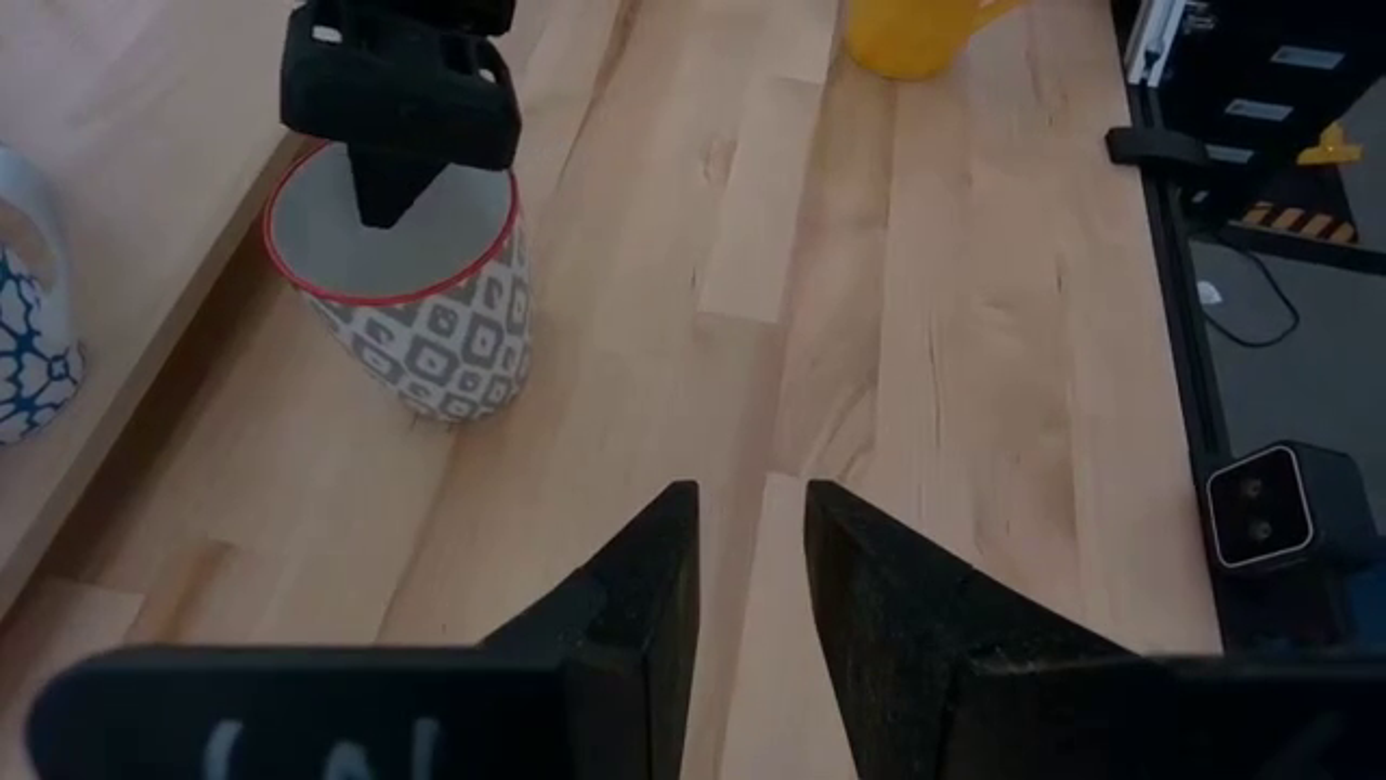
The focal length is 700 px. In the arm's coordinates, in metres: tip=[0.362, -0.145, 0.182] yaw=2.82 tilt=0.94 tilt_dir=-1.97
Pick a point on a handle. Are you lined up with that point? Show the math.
Handle: at (35, 213)
Where the gripper would land if lowered straight down: (680, 716)
Error right in the image ≈ -0.211 m
Error up in the image ≈ 0.124 m
Image right, in the arm's axes = (cos(yaw), sin(yaw)) = (cos(2.82), sin(2.82)) = (-0.949, 0.316)
Image up, in the arm's axes = (-sin(yaw), cos(yaw)) = (-0.316, -0.949)
Move = error right × image right + error up × image up = -0.211 × (-0.949, 0.316) + 0.124 × (-0.316, -0.949) = (0.161, -0.184) m
Target = tip + move = (0.362, -0.145) + (0.161, -0.184) = (0.523, -0.329) m
Distance to move = √(0.161² + (-0.184)²) = 0.244 m
Lined up (within 0.02 m)? 0.244 ≥ 0.02, so no
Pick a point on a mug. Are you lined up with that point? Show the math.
Mug: at (40, 354)
Where the gripper would land if lowered straight down: (680, 716)
Error right in the image ≈ -0.226 m
Error up in the image ≈ 0.101 m
Image right, in the arm's axes = (cos(yaw), sin(yaw)) = (cos(2.82), sin(2.82)) = (-0.949, 0.316)
Image up, in the arm's axes = (-sin(yaw), cos(yaw)) = (-0.316, -0.949)
Move = error right × image right + error up × image up = -0.226 × (-0.949, 0.316) + 0.101 × (-0.316, -0.949) = (0.183, -0.167) m
Target = tip + move = (0.362, -0.145) + (0.183, -0.167) = (0.545, -0.312) m
Distance to move = √(0.183² + (-0.167)²) = 0.248 m
Lined up (within 0.02 m)? 0.248 ≥ 0.02, so no
